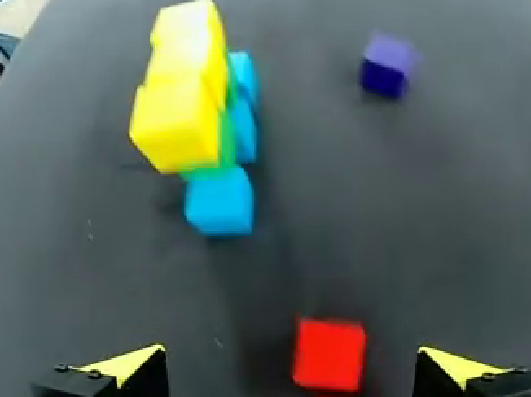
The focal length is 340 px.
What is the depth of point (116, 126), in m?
0.242
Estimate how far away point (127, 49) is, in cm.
27.3
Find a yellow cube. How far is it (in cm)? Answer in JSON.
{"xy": [173, 126], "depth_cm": 12.7}
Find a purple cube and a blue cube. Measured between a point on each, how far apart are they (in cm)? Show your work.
Purple cube: at (391, 57), depth ~ 20.4 cm
Blue cube: at (243, 121), depth ~ 20.2 cm
Offset across the image ~ 10.9 cm
Depth offset = 20.4 - 20.2 = 0.2 cm
Total distance = sqrt(offset across the image**2 + depth offset**2) = sqrt(10.9**2 + 0.2**2) = 10.9 cm
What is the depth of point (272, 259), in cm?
20.0
